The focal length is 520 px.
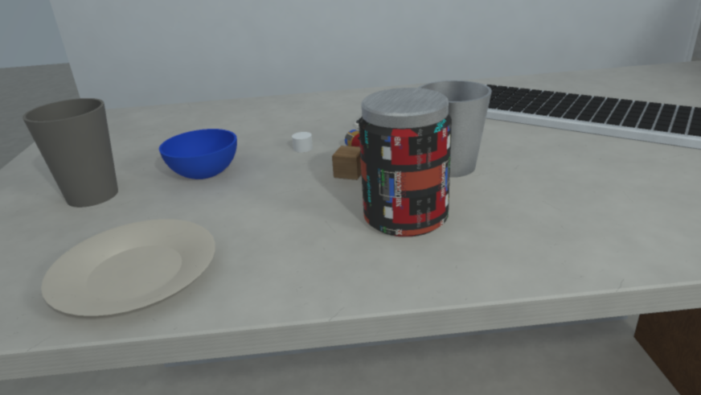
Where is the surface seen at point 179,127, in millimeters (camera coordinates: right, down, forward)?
(-277, -113, 838)

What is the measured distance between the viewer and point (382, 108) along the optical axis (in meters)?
0.466

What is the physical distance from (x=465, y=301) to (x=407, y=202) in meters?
0.110

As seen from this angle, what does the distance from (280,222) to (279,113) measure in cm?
36.7

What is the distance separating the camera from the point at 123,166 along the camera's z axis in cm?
70.9

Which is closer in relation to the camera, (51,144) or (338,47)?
(51,144)

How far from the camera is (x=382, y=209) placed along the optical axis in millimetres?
498

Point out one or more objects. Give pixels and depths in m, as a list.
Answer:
- jar (405,160): 0.465 m
- block (346,162): 0.621 m
- bowl (197,147): 0.699 m
- plate (128,267): 0.486 m

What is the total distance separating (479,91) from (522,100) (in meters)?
0.214

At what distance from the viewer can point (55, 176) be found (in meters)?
0.591

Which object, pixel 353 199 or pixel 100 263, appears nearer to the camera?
pixel 100 263

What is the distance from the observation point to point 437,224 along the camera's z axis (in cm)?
50.8

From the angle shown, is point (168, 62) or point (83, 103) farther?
point (168, 62)

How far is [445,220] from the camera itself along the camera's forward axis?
520 mm

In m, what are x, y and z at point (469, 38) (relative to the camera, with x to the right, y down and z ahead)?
(0.236, -0.315, 1.022)

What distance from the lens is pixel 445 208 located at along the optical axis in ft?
1.682

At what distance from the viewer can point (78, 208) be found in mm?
607

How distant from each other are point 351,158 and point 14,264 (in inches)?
14.40
